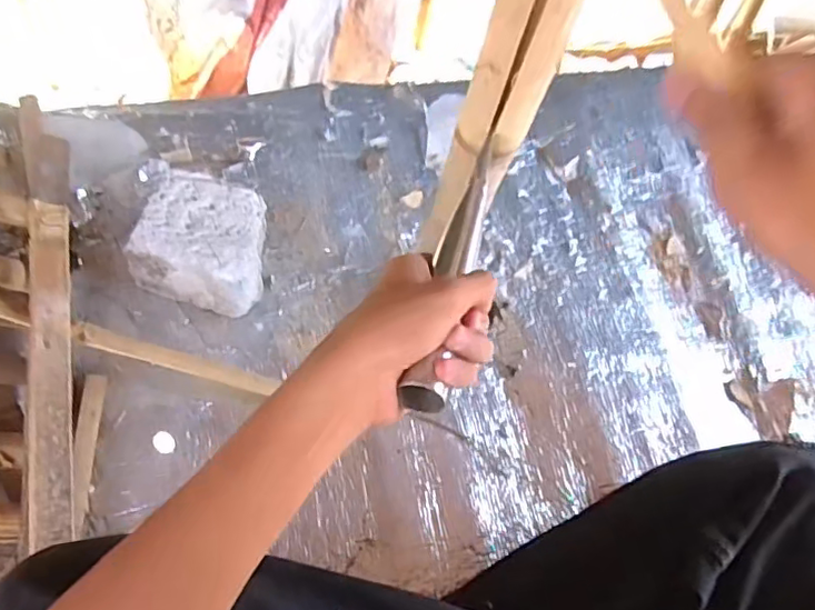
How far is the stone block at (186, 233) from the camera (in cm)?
66.5
